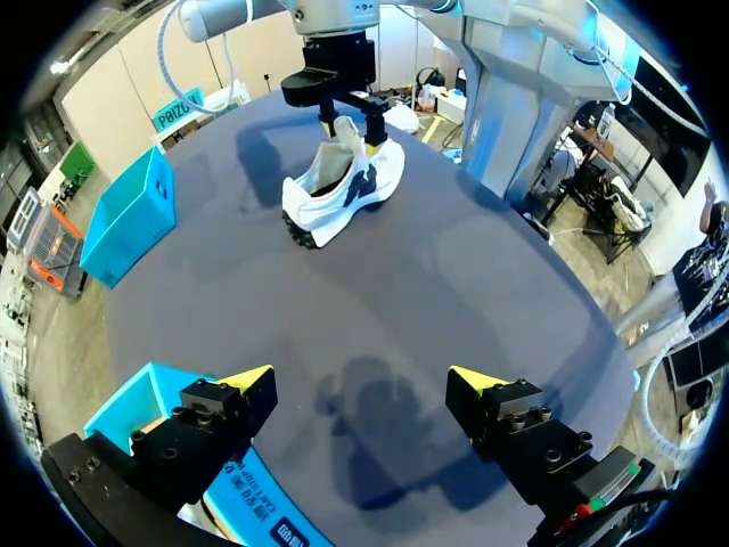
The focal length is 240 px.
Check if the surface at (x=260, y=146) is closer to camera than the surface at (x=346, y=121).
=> No.
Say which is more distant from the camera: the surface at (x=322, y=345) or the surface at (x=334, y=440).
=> The surface at (x=322, y=345).
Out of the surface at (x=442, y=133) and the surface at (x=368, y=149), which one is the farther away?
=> The surface at (x=442, y=133).
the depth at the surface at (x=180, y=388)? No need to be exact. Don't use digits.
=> Two hundred nine millimetres.
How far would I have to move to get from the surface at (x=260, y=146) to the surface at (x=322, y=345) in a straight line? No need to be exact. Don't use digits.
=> Five hundred ninety-five millimetres.
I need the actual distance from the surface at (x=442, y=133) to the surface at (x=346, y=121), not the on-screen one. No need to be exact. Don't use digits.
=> Two thousand thirty-five millimetres.
